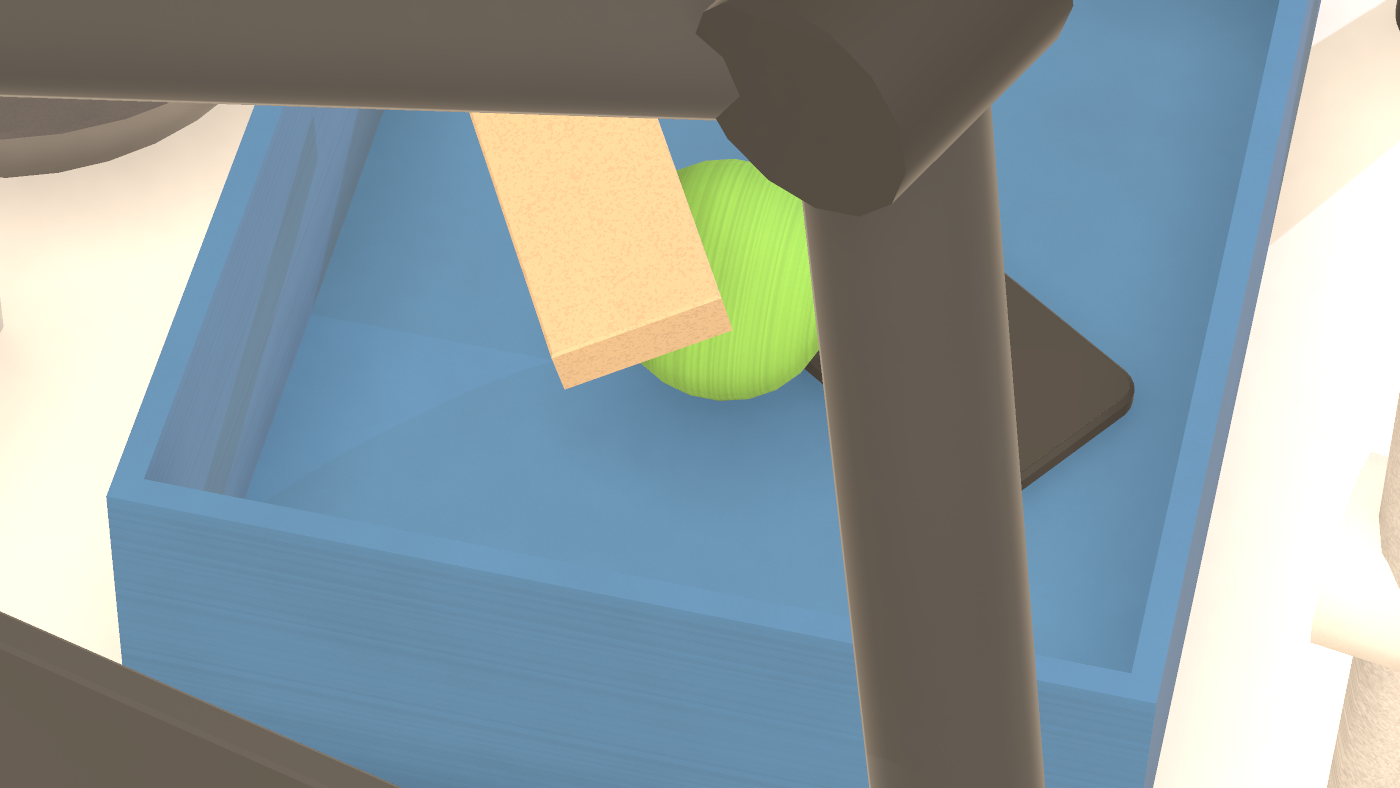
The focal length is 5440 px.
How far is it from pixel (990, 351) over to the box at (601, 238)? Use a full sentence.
Measured point to point, pixel (990, 351) and the box at (601, 238) are 1.7 ft apart.
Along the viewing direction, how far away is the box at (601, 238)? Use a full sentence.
Looking through the camera, the box at (601, 238) is about 5.4 ft away.
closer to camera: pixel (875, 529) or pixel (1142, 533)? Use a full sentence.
Of pixel (875, 529) and pixel (1142, 533), the camera is closer to pixel (875, 529).
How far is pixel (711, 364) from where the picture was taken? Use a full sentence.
Pixel (711, 364) has a depth from the camera of 5.5 ft.
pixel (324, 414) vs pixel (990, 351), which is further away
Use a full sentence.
Of the two, pixel (324, 414) and pixel (990, 351), the farther is pixel (324, 414).
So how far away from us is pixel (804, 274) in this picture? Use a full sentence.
The depth of pixel (804, 274) is 5.4 ft.
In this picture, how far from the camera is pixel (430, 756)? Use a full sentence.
Pixel (430, 756) is at a depth of 5.2 ft.
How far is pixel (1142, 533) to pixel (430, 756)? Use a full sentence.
A string stretched from pixel (1142, 533) to pixel (430, 756) would measure 0.8 ft.
